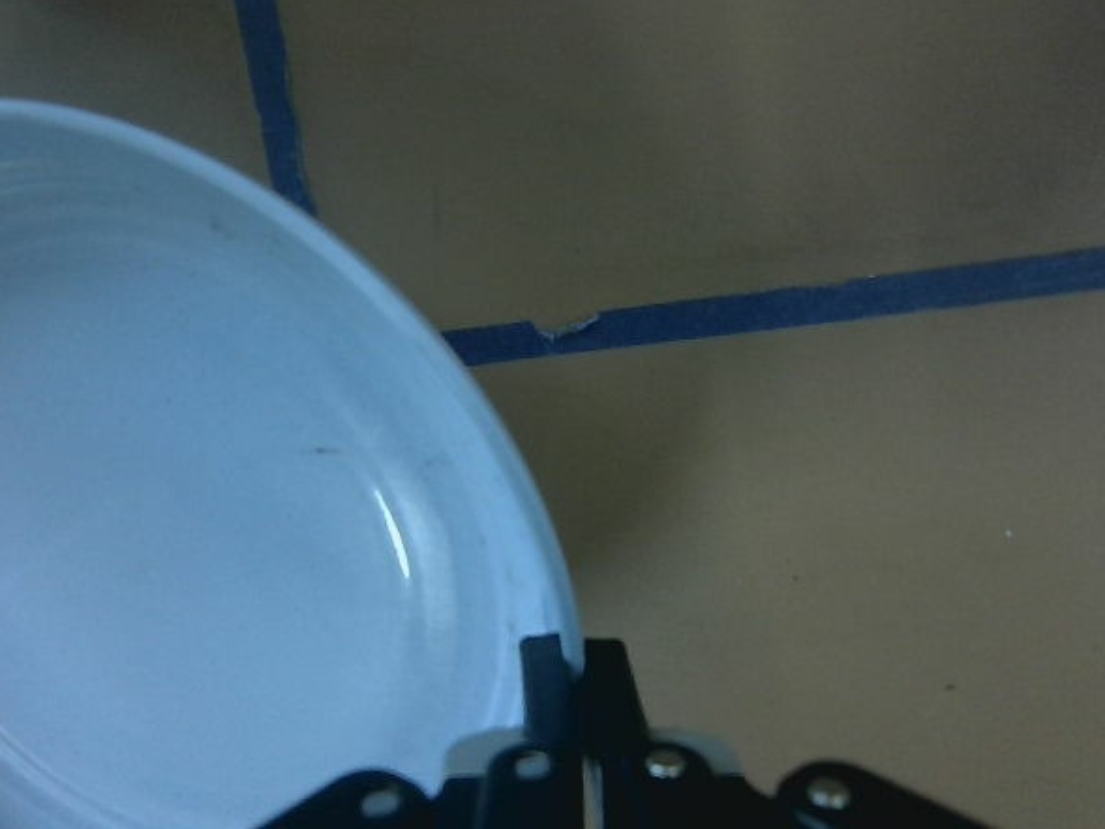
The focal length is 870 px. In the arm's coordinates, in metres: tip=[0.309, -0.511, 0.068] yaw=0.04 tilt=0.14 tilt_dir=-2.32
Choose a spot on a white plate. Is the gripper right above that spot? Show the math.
White plate: pixel (231, 552)
Where the gripper would land: (583, 542)
Offset right in the image ~ -0.070 m
Offset up in the image ~ 0.020 m
Image right, in the arm's axes = (cos(yaw), sin(yaw)) = (cos(0.04), sin(0.04)) = (0.999, 0.040)
Image up, in the arm's axes = (-sin(yaw), cos(yaw)) = (-0.040, 0.999)
Move = offset right * image right + offset up * image up = -0.070 * (0.999, 0.040) + 0.020 * (-0.040, 0.999) = (-0.071, 0.017) m
New position = tip + move = (0.309, -0.511) + (-0.071, 0.017) = (0.238, -0.494) m
Length of the move = sqrt((-0.071)**2 + 0.017**2) = 0.073 m
Lined up (within 0.02 m)? 0.073 >= 0.02, so no
